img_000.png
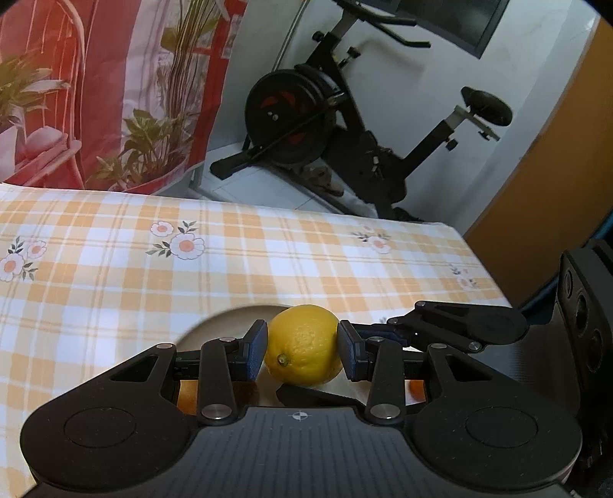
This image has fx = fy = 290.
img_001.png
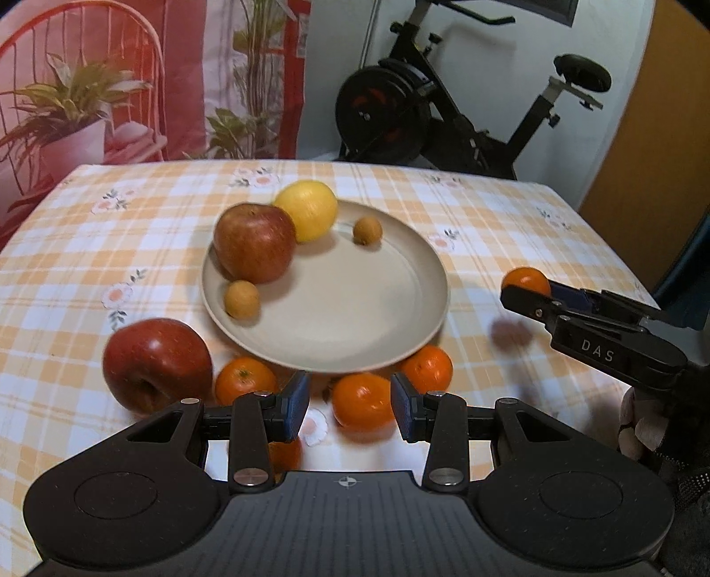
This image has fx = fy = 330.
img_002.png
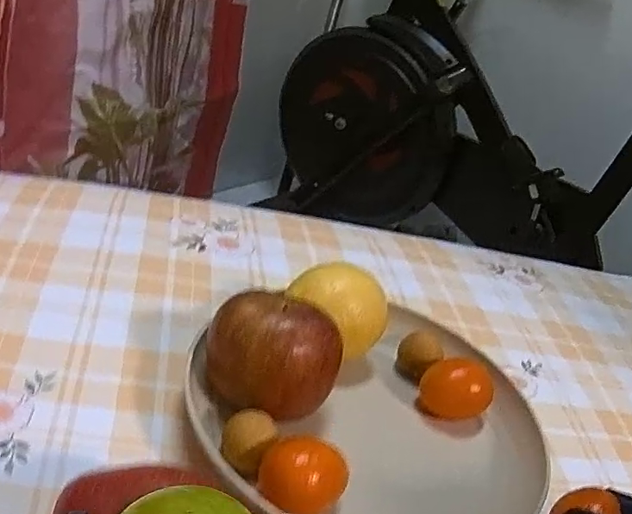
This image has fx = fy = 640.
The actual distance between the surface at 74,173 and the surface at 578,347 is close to 67.8 cm.
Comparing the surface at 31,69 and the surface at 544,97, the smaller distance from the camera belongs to the surface at 31,69.
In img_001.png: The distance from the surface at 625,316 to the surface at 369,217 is 24.1 cm.
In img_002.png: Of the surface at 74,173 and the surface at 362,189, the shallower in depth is the surface at 74,173.
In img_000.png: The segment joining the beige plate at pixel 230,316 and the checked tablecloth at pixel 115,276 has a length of 12.5 cm.
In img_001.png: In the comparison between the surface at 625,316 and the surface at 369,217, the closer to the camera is the surface at 625,316.
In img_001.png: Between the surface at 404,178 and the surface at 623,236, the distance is 65.6 cm.
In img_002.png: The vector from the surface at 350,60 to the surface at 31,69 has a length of 88.7 cm.
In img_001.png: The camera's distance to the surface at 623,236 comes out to 62.7 cm.
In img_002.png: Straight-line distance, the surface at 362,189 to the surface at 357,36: 36.3 cm.
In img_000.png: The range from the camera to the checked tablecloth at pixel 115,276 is 23.4 cm.
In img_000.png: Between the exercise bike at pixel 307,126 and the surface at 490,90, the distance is 86.3 cm.
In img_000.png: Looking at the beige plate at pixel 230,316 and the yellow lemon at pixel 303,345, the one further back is the beige plate.
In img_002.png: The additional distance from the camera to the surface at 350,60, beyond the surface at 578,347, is 96.7 cm.
